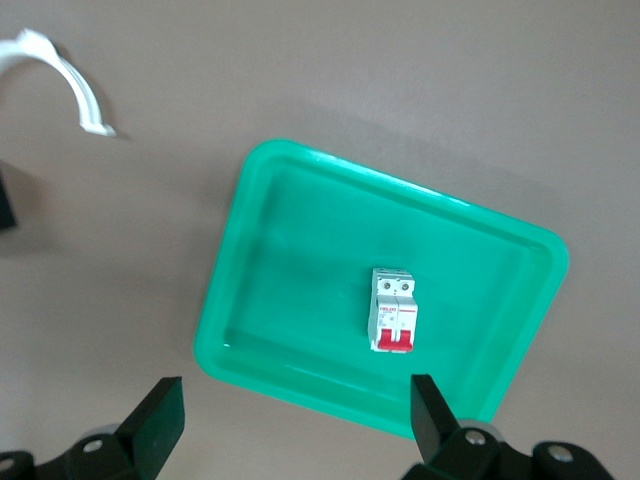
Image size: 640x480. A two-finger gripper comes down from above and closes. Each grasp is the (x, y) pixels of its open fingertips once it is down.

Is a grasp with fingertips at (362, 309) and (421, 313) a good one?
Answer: Yes

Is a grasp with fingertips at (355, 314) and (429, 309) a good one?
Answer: Yes

